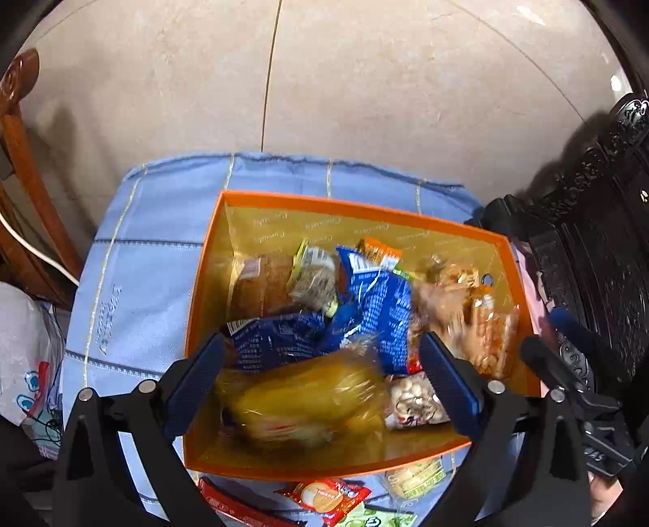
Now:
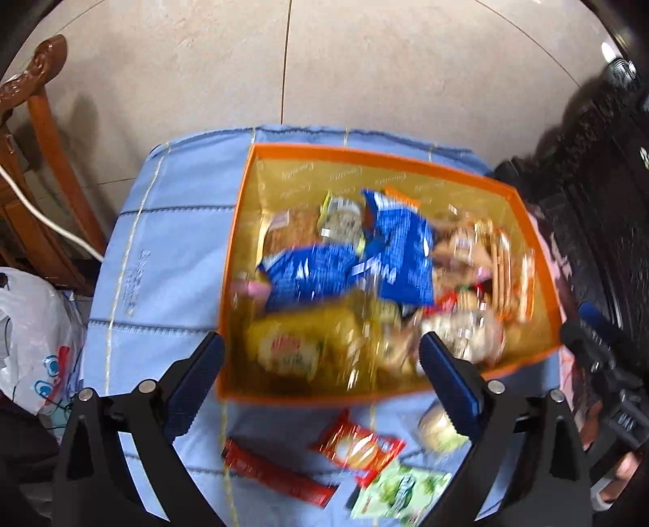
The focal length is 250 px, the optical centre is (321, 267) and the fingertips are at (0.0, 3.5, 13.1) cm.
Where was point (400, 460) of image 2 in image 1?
[366, 504]
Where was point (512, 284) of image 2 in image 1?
[492, 341]
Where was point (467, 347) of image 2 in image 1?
[437, 411]
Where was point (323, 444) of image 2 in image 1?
[290, 491]
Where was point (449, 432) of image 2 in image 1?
[415, 481]
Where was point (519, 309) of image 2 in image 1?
[497, 365]
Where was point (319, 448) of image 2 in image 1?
[286, 494]
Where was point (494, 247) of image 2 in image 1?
[476, 306]
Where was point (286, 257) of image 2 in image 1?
[252, 327]
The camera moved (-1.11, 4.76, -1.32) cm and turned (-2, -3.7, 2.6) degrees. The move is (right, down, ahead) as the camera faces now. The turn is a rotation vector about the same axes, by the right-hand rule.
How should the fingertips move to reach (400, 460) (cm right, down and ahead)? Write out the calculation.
In image 1: (366, 504)
Lens distortion: too large to triangulate
Depth ≈ 20.7 cm
Right of the camera ≈ 8.8 cm
Down from the camera ≈ 21.6 cm
From the fingertips = (right, down, depth) - fingertips = (8.8, 21.6, 20.7) - (0.0, 3.5, 13.1) = (8.8, 18.1, 7.6) cm
Between the fingers? no
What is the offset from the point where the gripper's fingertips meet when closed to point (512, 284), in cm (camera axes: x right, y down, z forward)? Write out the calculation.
In image 1: (492, 341)
Lens distortion: too large to triangulate
Depth ≈ 22.7 cm
Right of the camera ≈ 22.1 cm
Down from the camera ≈ 1.9 cm
From the fingertips = (right, down, depth) - fingertips = (22.1, 1.9, 22.7) - (0.0, 3.5, 13.1) = (22.1, -1.6, 9.6) cm
Between the fingers? no
